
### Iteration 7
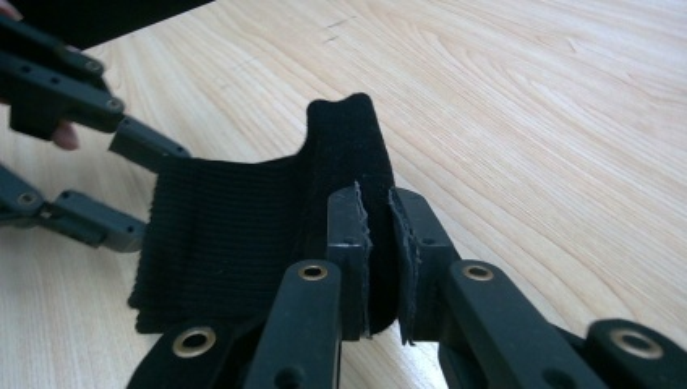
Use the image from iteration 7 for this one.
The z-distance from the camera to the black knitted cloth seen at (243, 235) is 16.4cm.

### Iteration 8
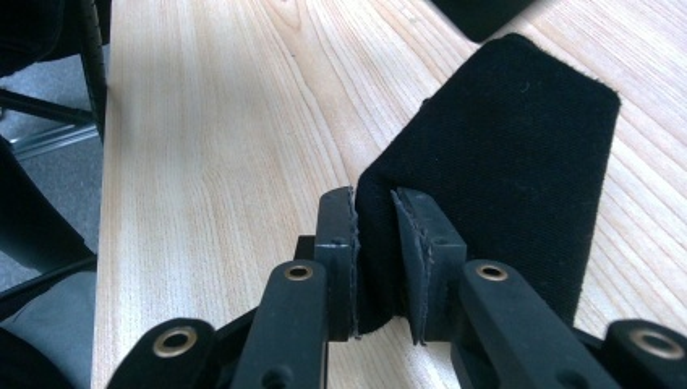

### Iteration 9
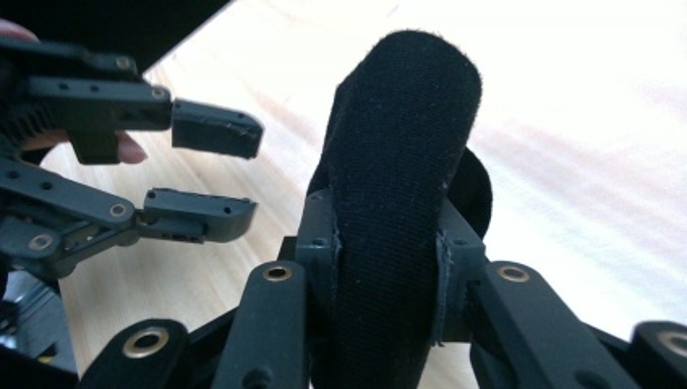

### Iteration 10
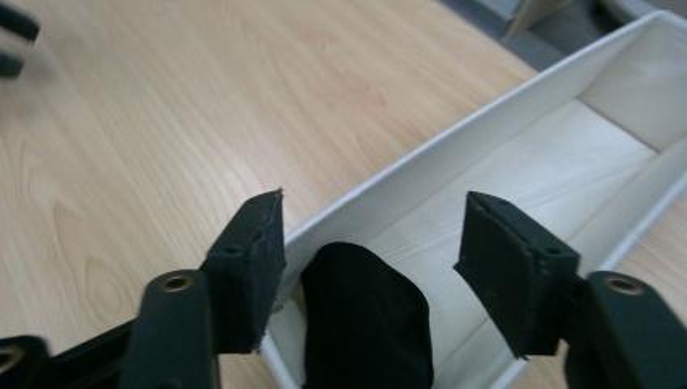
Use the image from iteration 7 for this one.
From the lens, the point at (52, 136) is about 18.0cm away.
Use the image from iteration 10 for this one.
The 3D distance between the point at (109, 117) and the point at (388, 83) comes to 26.4cm.
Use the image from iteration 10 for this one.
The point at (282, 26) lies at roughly 39.8cm from the camera.
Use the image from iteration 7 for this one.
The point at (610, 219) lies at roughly 16.6cm from the camera.
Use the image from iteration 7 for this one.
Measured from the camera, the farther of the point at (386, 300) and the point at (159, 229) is the point at (159, 229).
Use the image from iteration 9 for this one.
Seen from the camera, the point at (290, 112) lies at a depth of 24.3cm.
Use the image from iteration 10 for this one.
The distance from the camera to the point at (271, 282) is 8.6cm.
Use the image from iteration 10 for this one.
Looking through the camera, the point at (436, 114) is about 35.1cm away.
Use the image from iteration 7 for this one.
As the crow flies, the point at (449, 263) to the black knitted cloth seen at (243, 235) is 11.3cm.
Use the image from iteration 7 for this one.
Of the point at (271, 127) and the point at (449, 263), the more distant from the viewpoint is the point at (271, 127).
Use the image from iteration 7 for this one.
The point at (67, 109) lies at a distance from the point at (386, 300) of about 17.4cm.
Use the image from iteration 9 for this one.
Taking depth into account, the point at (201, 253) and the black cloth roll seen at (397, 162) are 16.6cm apart.
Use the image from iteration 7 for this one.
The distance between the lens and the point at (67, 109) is 16.5cm.
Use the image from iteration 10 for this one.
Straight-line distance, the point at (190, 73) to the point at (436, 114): 24.7cm.
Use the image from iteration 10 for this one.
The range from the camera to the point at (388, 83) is 36.7cm.
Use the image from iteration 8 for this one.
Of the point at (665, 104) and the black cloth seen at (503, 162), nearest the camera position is the black cloth seen at (503, 162).
